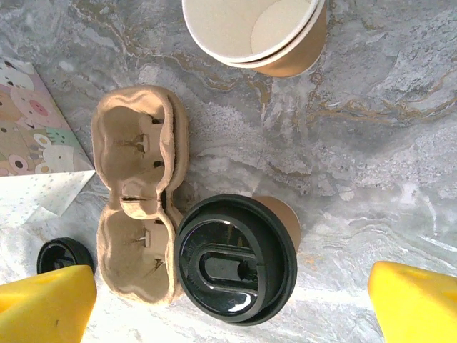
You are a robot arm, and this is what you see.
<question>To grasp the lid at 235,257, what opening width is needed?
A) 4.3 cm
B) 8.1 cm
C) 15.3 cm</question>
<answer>B</answer>
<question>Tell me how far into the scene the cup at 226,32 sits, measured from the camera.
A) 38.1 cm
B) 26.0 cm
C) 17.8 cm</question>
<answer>C</answer>
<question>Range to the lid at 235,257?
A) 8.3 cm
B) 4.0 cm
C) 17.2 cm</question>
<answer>C</answer>
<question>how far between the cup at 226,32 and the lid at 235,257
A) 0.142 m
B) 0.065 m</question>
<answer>A</answer>
